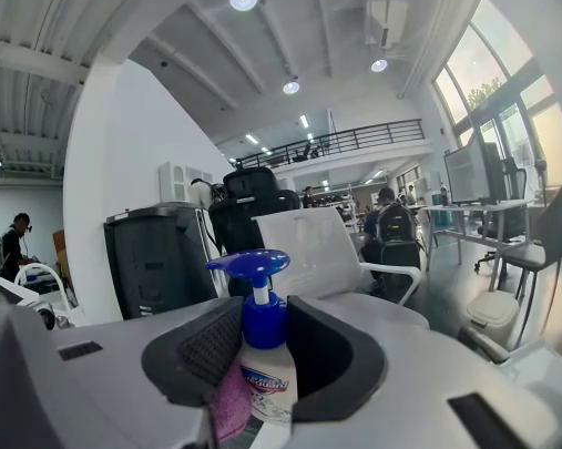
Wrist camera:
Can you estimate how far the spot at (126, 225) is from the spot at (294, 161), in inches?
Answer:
210.7 in
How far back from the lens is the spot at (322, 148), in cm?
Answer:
534.3 cm
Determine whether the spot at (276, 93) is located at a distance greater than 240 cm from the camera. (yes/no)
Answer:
Yes
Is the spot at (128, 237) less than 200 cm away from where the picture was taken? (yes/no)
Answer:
Yes
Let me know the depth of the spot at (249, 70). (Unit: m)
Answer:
3.967 m
